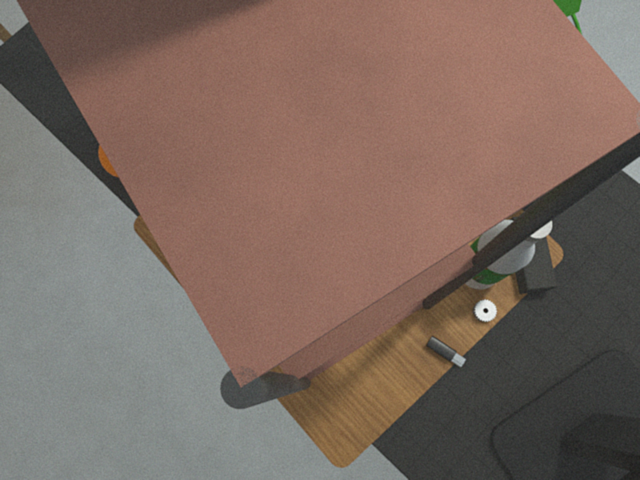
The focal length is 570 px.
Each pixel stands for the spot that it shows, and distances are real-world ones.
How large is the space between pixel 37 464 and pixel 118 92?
1.54 metres

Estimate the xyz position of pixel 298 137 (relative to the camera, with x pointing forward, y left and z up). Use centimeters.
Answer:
(23.6, 0.9, 4.2)

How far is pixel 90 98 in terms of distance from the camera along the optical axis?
0.794 ft

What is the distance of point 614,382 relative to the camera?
0.75m

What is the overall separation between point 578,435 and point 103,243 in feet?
4.34

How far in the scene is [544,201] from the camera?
33.7cm

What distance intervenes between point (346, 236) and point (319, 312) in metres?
0.03

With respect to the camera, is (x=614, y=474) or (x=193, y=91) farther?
(x=614, y=474)

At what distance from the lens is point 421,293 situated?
50.2 cm

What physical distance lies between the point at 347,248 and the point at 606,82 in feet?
0.42

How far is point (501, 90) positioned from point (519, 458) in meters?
0.62

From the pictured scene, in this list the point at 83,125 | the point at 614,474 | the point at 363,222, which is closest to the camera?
the point at 363,222

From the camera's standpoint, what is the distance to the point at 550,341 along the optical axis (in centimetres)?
77.4

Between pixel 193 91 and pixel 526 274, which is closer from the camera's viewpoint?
pixel 193 91

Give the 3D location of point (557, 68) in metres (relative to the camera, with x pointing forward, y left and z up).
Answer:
(0.242, -0.100, 0.072)

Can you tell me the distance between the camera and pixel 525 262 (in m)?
0.65

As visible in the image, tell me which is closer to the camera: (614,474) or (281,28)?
(281,28)

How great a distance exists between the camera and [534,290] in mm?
769

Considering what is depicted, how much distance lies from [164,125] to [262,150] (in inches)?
1.67

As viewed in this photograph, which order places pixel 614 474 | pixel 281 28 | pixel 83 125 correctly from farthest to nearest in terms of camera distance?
pixel 83 125
pixel 614 474
pixel 281 28

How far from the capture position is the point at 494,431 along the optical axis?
739 millimetres

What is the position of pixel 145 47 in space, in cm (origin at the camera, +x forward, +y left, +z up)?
(24.7, 7.5, 8.3)

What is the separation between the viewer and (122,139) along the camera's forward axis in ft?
0.78
